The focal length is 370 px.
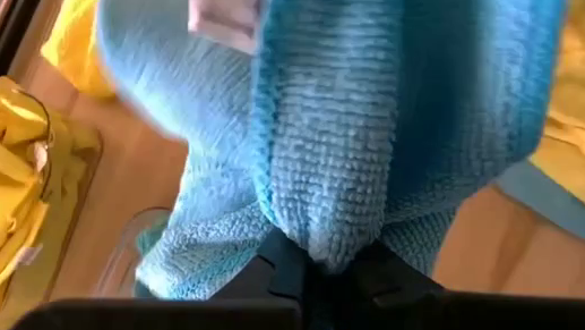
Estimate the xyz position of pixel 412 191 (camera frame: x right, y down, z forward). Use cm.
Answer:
(3.1, 0.7, 9.5)

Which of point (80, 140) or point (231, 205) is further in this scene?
point (80, 140)

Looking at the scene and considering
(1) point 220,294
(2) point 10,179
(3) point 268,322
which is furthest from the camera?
(2) point 10,179

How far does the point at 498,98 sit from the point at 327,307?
63mm

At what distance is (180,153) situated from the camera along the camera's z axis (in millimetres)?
407

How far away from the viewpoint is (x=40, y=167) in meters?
0.315

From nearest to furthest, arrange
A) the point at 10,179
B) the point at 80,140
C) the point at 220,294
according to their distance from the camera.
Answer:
the point at 220,294
the point at 10,179
the point at 80,140

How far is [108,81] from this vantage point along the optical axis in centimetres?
38.8

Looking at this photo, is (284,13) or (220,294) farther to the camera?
(284,13)

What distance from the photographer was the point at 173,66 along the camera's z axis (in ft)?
0.364

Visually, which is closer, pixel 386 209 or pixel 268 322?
pixel 268 322

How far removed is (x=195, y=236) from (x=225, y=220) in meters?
0.013

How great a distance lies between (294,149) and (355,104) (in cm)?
1.6

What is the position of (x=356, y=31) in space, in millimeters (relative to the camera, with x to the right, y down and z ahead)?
(14, -29, 81)

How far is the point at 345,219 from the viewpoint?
0.079m

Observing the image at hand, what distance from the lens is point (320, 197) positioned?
0.080 m

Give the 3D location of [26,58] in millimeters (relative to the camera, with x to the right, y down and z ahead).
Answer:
(-316, -127, 421)

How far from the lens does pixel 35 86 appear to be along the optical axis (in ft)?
1.374

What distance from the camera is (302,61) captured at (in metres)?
0.084

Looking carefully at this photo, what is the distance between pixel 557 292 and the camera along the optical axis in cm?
38.3

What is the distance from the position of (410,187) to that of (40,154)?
337mm

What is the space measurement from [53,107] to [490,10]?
464 mm

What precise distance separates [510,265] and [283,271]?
401 millimetres
